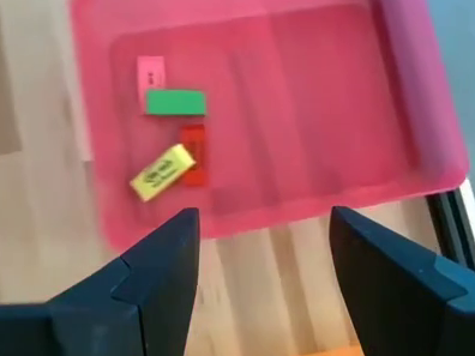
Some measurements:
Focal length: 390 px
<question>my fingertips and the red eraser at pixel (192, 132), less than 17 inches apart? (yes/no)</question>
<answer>yes</answer>
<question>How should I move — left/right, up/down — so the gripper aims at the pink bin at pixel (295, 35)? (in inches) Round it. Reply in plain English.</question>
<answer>2 inches to the right and 1 inch up in the gripper frame.</answer>
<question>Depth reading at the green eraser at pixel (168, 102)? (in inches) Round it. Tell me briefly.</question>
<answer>12 inches.</answer>
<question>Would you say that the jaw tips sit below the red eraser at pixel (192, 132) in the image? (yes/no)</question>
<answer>Yes.</answer>
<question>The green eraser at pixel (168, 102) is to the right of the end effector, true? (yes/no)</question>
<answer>no</answer>
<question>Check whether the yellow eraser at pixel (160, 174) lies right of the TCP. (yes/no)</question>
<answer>no</answer>
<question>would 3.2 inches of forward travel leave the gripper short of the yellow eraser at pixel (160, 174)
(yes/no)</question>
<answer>yes</answer>
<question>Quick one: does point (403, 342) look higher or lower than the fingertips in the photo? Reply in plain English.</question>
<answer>In the photo, point (403, 342) appears lower than the fingertips.</answer>
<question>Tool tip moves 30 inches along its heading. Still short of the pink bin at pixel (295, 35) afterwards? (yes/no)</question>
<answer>no</answer>
